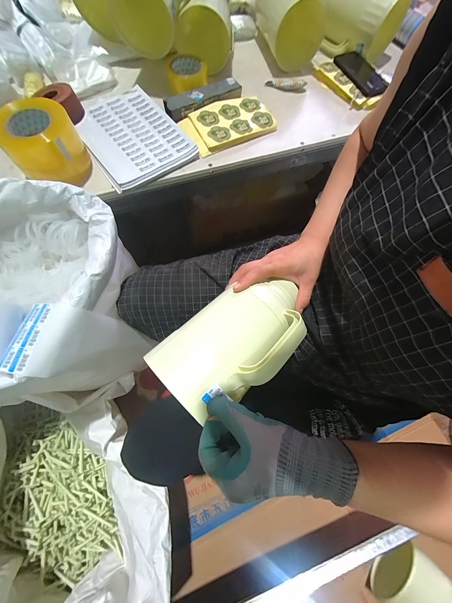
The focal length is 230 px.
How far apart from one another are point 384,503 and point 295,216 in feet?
3.234

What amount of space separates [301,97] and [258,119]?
166 millimetres

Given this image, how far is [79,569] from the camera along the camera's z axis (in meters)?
0.661

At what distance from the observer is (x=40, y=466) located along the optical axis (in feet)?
2.262

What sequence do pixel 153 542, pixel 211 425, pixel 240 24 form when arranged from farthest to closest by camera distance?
pixel 240 24 → pixel 153 542 → pixel 211 425

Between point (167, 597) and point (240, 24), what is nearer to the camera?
point (167, 597)

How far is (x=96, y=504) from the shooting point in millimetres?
657

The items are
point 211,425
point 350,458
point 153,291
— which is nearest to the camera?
point 350,458

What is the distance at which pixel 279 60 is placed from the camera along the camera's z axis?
2.031 feet

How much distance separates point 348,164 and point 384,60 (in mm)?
647

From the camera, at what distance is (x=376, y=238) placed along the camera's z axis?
0.236 m

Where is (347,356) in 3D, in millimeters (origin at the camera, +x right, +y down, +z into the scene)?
(176, 79, 333)

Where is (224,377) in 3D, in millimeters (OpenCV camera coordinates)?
(-1, 94, 284)

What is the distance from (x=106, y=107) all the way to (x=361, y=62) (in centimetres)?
71.8

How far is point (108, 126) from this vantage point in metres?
0.552

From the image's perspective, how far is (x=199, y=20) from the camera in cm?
56.8

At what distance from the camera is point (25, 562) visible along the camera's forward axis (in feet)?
2.108

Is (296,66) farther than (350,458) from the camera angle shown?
Yes

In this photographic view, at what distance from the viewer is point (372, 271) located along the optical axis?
0.256 meters

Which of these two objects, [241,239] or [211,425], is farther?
[241,239]

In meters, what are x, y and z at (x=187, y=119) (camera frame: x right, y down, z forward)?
(-0.097, -0.456, 0.576)

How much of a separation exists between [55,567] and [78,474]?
0.278 meters

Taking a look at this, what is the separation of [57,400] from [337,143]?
0.936 m
